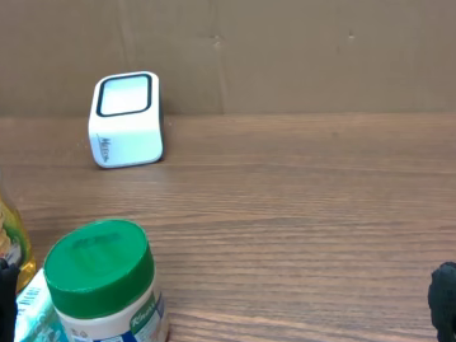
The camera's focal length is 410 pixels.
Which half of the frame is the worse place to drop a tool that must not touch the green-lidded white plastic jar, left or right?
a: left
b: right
a
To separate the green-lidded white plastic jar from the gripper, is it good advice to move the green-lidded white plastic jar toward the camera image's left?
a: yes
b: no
a
